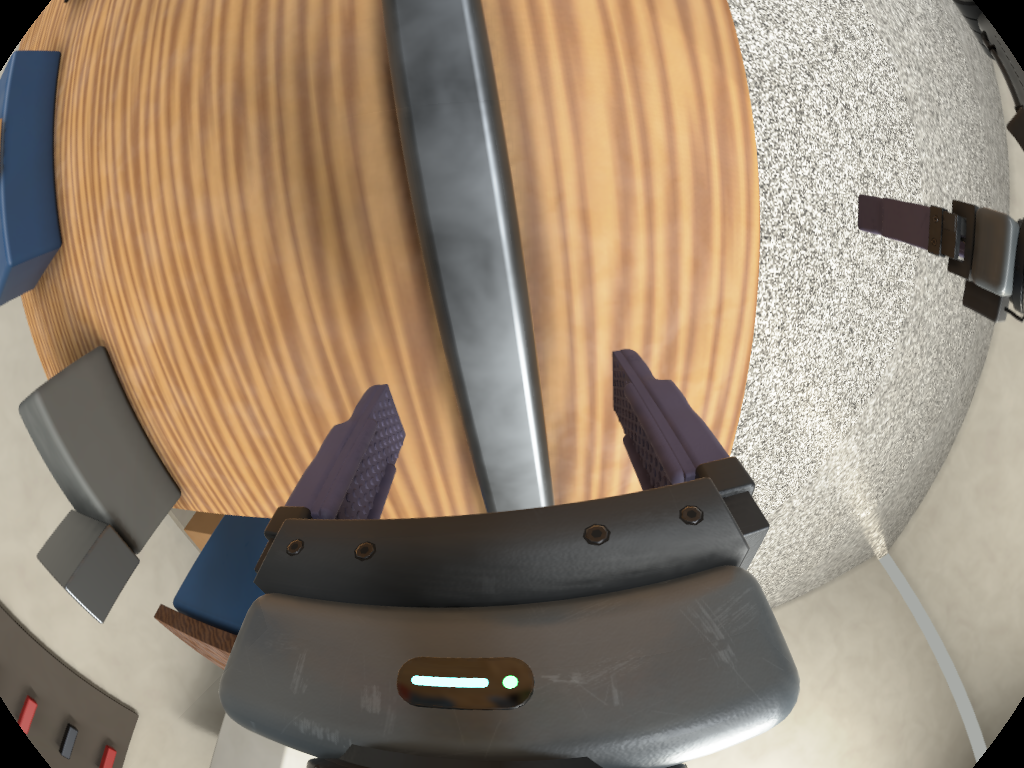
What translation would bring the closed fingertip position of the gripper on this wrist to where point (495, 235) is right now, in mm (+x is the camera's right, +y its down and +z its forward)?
(-3, -73, 4)

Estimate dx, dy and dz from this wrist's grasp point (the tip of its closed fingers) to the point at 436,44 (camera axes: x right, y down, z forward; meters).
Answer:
(-0.030, -0.160, -0.043)

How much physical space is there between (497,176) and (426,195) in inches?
1.32

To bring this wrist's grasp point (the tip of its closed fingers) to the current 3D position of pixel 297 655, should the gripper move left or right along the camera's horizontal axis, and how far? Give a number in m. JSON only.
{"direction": "left", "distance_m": 0.030}

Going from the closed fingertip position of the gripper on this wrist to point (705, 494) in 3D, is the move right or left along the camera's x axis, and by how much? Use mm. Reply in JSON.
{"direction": "right", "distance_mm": 41}

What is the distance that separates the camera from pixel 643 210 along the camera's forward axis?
0.194m

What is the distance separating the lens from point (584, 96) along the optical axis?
0.161m

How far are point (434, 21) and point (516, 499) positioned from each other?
11.04 inches

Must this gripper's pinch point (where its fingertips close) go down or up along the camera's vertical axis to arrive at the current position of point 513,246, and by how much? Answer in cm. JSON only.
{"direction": "up", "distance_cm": 6.9}

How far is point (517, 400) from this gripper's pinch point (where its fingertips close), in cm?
4.6

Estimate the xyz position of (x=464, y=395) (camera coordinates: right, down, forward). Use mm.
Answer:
(-26, 6, 197)

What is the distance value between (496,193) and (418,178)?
0.037 m

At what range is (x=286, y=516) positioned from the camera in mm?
81

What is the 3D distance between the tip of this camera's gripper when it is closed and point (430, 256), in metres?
0.075

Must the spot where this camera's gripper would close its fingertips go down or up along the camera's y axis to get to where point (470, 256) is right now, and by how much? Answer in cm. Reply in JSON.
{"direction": "up", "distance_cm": 6.5}

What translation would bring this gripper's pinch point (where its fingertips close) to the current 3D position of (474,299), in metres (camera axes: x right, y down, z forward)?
(-0.014, -0.046, 0.018)

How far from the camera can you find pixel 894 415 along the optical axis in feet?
4.413

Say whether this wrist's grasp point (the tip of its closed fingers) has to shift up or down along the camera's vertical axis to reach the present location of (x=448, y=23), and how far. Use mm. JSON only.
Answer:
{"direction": "up", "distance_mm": 171}

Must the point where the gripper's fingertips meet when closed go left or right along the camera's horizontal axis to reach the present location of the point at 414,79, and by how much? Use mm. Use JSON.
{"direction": "left", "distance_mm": 40}

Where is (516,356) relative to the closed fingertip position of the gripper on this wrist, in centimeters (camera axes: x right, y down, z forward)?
(0.7, -1.9, 3.2)
